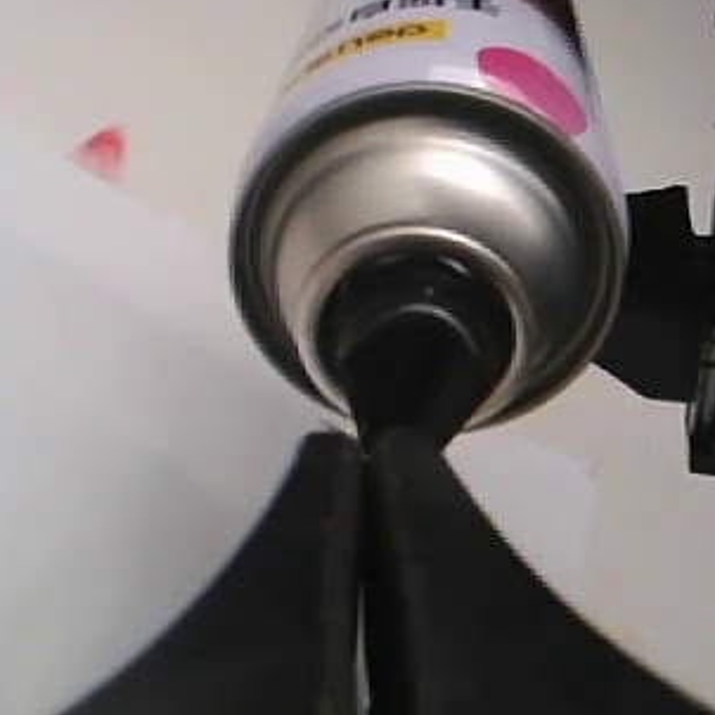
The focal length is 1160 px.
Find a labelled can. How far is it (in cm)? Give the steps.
Location: (434, 131)
Endpoints: (241, 189), (624, 194)
Size in pixels = sqrt((624 - 241)**2 + (194 - 189)**2) = 383 px
True size ~ 5.6 cm
Depth = focal length * true size / size in pixels = 1160 * 5.6 / 383 = 17.0 cm
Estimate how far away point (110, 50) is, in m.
0.398
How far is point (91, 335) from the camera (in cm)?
31.9
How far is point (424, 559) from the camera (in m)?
0.089
